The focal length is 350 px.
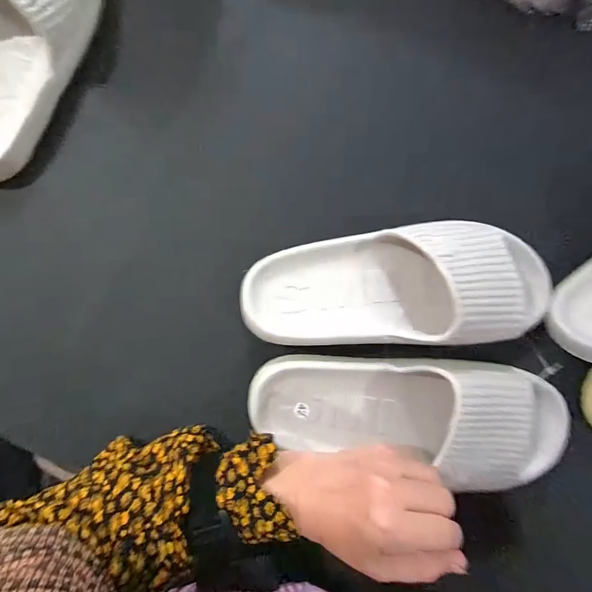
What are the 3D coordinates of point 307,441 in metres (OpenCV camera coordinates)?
(0.010, 0.129, 0.310)

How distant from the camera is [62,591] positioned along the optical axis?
0.197m

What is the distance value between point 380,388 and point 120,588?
0.794ft

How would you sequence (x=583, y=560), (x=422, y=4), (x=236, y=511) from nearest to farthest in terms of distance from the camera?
(x=236, y=511)
(x=583, y=560)
(x=422, y=4)

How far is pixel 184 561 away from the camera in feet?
0.829

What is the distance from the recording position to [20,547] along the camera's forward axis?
0.721 feet

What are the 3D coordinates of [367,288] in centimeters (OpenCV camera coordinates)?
(6.5, -0.7, 31.6)

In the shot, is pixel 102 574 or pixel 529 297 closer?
pixel 102 574

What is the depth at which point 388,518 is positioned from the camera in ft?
0.722

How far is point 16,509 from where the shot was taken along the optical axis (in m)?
0.248

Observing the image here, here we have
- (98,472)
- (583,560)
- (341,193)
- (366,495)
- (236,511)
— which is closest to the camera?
(366,495)

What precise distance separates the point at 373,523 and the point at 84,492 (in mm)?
212

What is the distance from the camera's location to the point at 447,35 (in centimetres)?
39.7

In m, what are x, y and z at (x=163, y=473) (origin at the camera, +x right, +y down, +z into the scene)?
(-0.105, 0.141, 0.279)

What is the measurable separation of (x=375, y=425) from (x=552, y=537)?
0.211 metres

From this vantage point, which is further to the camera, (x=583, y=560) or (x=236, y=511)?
(x=583, y=560)

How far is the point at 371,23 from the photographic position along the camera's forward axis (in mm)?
425

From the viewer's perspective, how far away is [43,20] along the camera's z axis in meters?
0.310

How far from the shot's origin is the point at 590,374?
0.321 meters

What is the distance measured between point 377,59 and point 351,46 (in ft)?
0.121

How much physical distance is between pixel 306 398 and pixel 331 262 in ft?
0.407

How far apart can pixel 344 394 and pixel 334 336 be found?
2.10 inches

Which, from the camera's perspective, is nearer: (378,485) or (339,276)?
(378,485)
